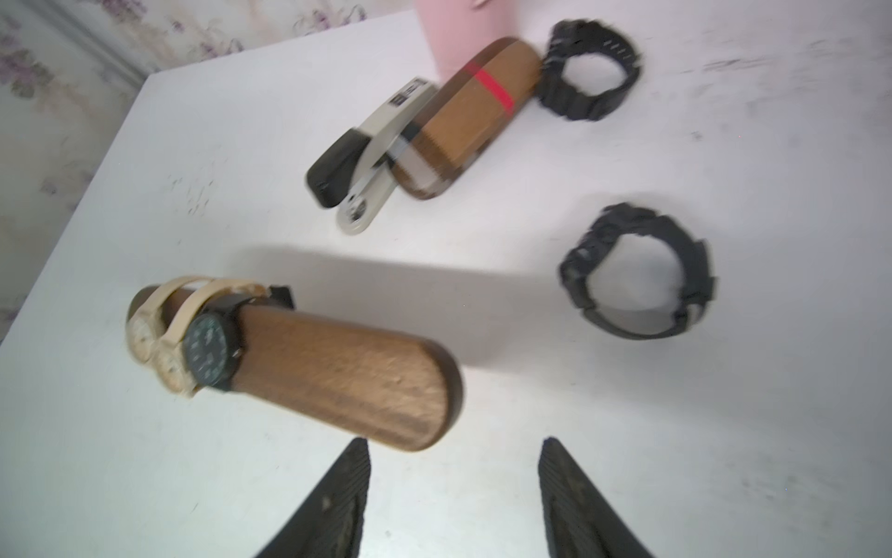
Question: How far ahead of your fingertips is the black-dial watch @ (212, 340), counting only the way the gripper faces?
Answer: about 3.3 in

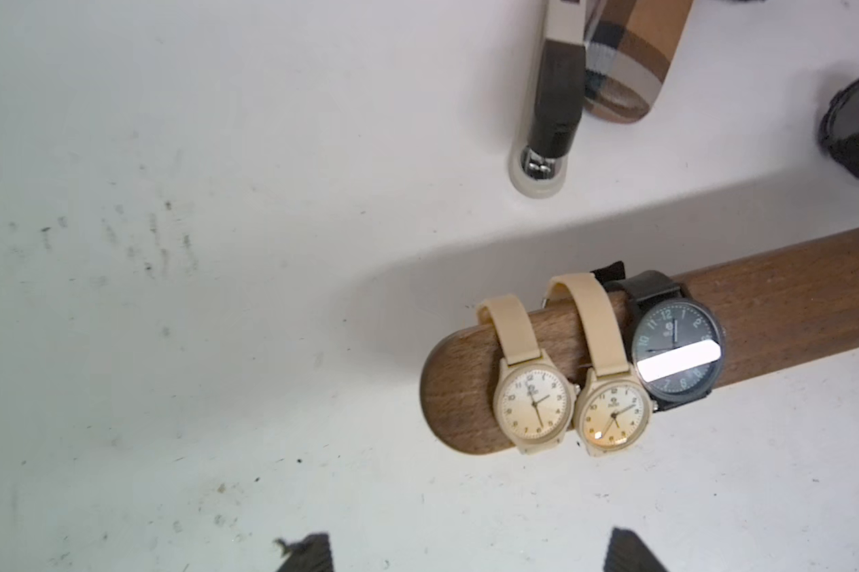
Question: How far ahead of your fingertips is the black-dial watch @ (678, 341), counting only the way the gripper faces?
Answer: about 3.8 in

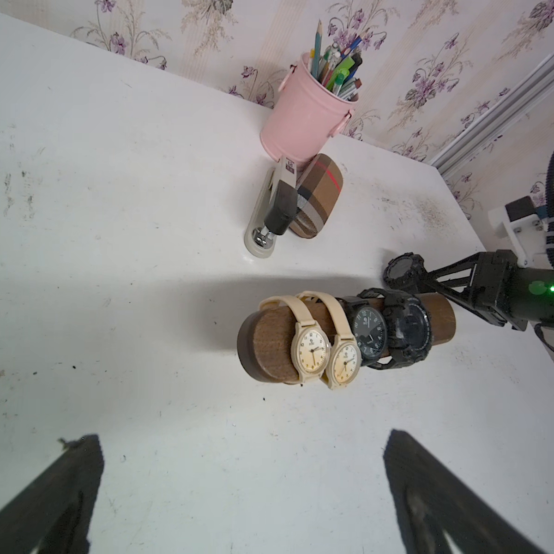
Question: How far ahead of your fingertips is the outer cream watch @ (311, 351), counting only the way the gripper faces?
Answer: about 4.3 in

